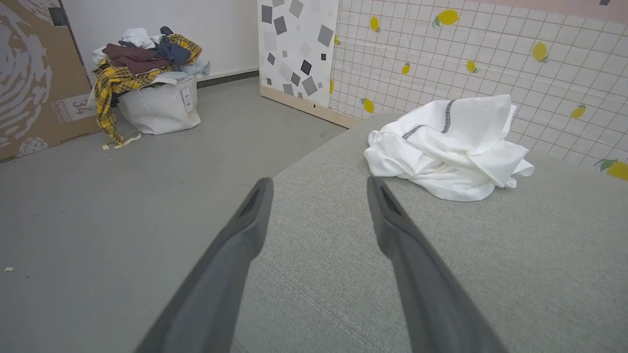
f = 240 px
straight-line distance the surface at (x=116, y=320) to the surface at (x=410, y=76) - 48 in.
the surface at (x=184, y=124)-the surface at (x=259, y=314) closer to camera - The surface at (x=259, y=314).
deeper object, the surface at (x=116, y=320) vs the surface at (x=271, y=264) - The surface at (x=116, y=320).
